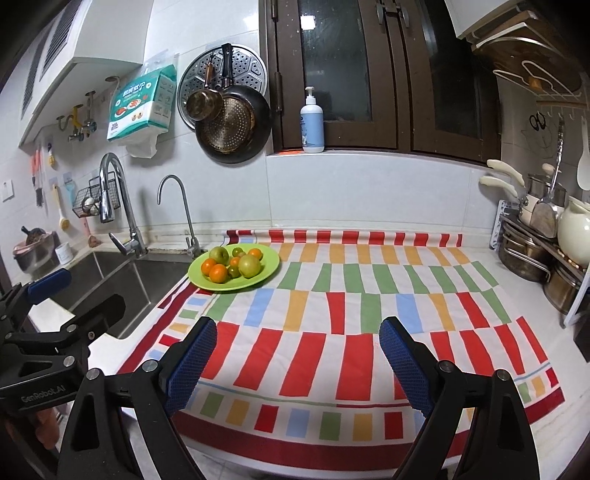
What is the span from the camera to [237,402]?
0.767ft

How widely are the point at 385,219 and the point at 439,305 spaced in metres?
0.31

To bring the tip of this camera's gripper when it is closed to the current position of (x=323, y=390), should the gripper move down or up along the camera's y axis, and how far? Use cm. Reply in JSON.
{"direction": "down", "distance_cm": 13.4}

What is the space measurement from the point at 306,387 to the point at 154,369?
236 mm

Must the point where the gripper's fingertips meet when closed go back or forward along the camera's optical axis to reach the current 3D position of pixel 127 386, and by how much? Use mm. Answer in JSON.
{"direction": "back", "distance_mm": 75}

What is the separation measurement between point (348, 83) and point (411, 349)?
2.240 feet

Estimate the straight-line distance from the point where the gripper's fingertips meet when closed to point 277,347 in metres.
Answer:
0.22

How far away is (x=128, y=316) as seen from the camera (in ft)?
1.27

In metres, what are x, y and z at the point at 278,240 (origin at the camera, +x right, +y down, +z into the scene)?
(-0.059, -0.039, 0.656)

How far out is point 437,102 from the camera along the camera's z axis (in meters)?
0.47

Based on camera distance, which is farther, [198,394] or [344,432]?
[198,394]

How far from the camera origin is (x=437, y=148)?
53.1 centimetres

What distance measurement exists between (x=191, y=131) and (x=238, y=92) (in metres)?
0.20

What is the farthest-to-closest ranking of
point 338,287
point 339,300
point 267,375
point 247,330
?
point 338,287 > point 339,300 > point 247,330 > point 267,375

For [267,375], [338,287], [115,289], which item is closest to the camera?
[267,375]

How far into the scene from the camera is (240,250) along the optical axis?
567mm

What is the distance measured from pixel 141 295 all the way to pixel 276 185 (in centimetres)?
46.7

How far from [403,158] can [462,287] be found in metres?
0.35

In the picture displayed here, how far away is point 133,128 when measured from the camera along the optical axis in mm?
445

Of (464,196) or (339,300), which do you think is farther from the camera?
(464,196)

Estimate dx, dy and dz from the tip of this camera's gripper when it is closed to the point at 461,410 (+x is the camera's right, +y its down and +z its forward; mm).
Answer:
(51, 13, -84)

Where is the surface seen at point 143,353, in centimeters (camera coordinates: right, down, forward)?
(-26.1, 16.8, 29.1)

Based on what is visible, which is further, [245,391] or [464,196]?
[464,196]

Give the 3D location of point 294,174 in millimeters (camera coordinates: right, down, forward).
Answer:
(-11, -213, 585)

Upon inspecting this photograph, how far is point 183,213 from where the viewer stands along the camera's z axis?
0.69 meters

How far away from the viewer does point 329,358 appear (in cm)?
29.5

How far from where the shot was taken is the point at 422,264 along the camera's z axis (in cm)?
50.0
